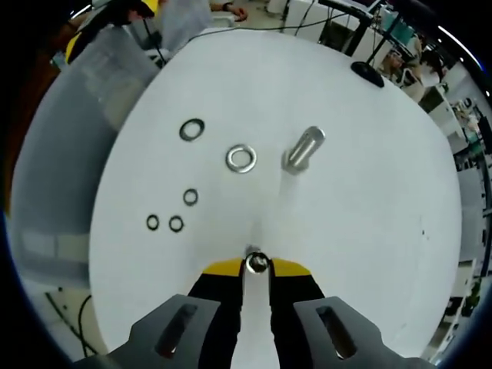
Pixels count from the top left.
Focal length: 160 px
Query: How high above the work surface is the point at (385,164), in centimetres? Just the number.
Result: 0.0
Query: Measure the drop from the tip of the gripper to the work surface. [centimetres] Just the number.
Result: 3.4
